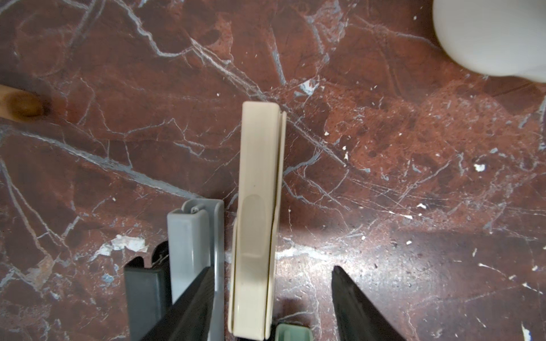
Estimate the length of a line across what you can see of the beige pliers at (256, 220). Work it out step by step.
Actual size: about 2.5 cm
Edge pixels: (235, 219), (278, 222)
Size in pixels = sqrt((278 - 235)^2 + (222 - 219)^2) = 43 px
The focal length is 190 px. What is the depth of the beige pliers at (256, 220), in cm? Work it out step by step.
Distance from the camera = focal length * actual size / size in pixels = 190 * 2.5 / 43 = 11.0 cm
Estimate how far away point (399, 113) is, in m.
0.128
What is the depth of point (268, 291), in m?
0.115
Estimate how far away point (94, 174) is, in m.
0.156
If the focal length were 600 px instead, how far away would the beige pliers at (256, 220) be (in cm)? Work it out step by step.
Distance from the camera = focal length * actual size / size in pixels = 600 * 2.5 / 43 = 34.9 cm
